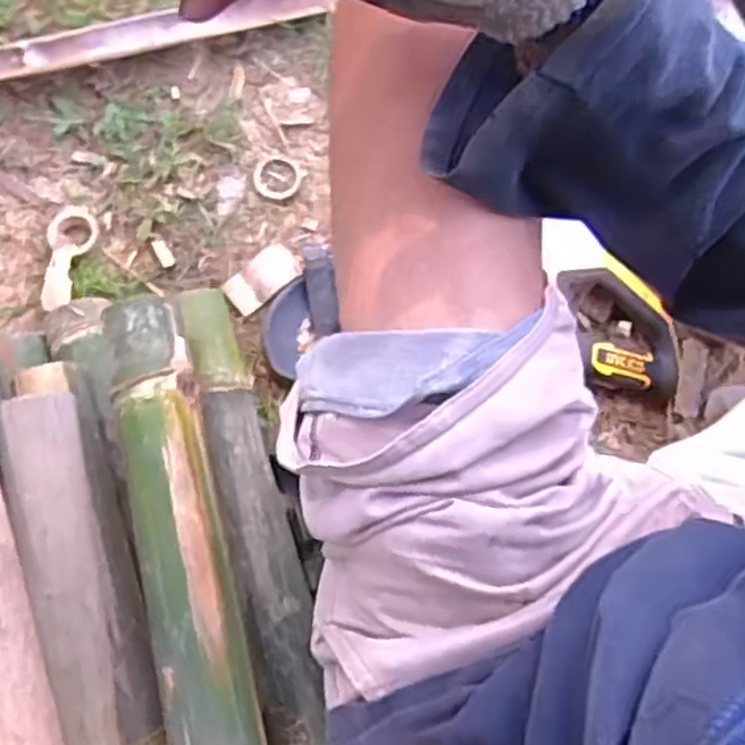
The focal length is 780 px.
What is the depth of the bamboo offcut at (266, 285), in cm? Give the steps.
Edges: (231, 305), (293, 252)
Actual span ~ 8.5 cm
Span in the image = sqrt((293 - 231)**2 + (305 - 252)**2) = 82 px
Depth = focal length * actual span / span in the image = 780 * 8.5 / 82 = 80.9 cm
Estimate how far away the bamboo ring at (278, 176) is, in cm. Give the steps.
Edges: (250, 179), (304, 179)
Actual span ~ 5.9 cm
Span in the image = 304 - 250 = 54 px
Depth = focal length * actual span / span in the image = 780 * 5.9 / 54 = 85.2 cm
